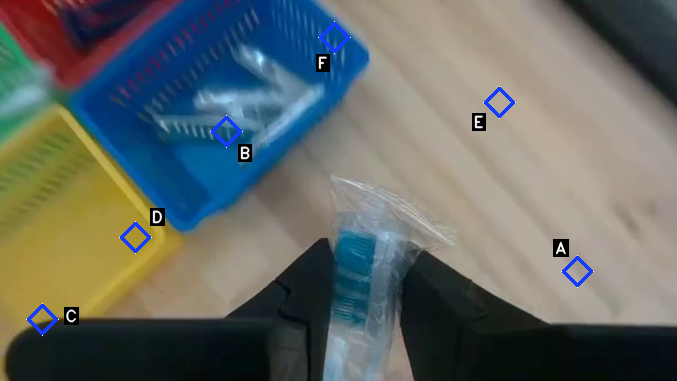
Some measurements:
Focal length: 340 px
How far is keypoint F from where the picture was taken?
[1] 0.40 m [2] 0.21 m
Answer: 2
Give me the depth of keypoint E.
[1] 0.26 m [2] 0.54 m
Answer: 1
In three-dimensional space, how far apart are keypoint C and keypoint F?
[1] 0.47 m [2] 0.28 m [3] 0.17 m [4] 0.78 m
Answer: 2
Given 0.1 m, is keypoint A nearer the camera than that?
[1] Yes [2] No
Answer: 2
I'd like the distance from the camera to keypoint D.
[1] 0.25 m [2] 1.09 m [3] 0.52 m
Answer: 1
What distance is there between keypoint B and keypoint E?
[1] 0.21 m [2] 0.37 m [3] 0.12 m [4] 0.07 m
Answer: 1
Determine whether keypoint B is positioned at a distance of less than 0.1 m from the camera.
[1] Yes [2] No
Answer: 2
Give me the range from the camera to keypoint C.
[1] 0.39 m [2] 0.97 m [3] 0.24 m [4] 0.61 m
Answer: 3
